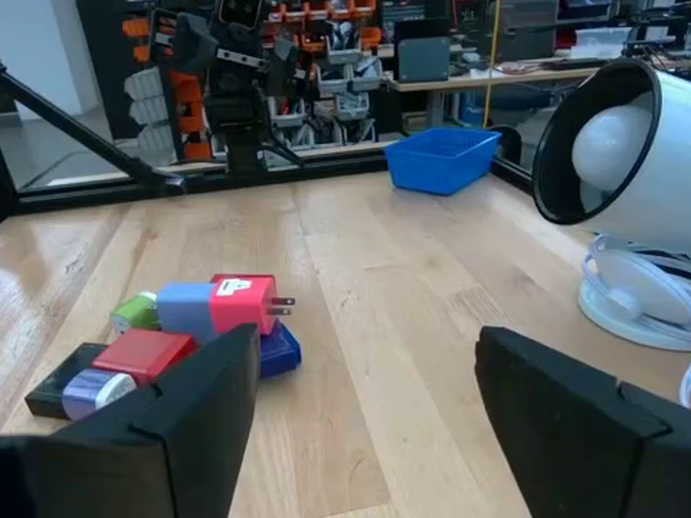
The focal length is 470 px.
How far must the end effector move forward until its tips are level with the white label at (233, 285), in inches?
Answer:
I'd say 8.3 inches.
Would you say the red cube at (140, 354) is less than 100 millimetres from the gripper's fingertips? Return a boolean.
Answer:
False
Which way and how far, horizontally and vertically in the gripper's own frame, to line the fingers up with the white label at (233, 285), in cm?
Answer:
Move the gripper 7.3 centimetres to the left and 7.8 centimetres down.
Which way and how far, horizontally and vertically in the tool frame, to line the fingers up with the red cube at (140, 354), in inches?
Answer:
To line the gripper up with the red cube at (140, 354) in its own frame, it should move 5.4 inches to the left and 4.7 inches down.
